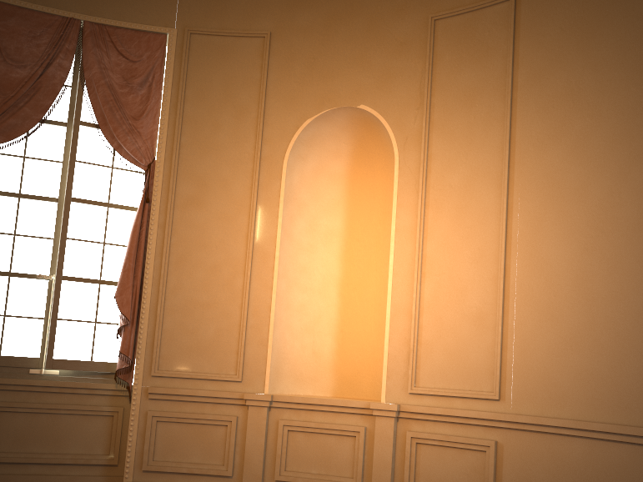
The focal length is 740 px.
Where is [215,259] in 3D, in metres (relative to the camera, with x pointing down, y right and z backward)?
(0.15, -0.83, -5.86)

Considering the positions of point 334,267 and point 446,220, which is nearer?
point 446,220

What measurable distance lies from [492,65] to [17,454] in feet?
14.9

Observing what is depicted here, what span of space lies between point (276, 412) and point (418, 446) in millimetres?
1143

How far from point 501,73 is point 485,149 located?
54 centimetres

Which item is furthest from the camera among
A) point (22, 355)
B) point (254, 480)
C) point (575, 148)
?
point (22, 355)

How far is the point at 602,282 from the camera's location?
425 cm

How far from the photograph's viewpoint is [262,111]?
19.7ft

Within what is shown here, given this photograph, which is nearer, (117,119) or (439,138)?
(439,138)

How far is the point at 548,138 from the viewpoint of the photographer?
4.77 metres

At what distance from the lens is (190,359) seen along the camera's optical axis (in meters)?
5.74

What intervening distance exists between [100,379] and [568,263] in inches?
144

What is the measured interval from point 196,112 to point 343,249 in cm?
161

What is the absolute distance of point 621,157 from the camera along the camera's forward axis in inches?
168

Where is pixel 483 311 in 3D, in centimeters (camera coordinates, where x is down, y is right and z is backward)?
(47, 109, -490)

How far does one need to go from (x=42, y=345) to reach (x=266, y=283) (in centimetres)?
179

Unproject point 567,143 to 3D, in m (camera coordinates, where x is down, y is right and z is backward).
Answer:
(-0.62, 1.56, -4.64)

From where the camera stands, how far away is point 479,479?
4.69 metres

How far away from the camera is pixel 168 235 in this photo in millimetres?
5900

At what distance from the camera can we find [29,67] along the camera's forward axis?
5921 millimetres

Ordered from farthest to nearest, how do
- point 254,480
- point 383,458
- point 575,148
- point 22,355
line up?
1. point 22,355
2. point 254,480
3. point 383,458
4. point 575,148

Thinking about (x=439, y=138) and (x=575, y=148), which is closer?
(x=575, y=148)

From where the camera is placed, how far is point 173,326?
5789mm
